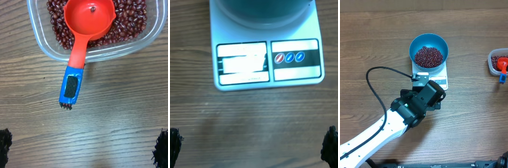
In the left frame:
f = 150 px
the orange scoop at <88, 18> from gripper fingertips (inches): 6.2
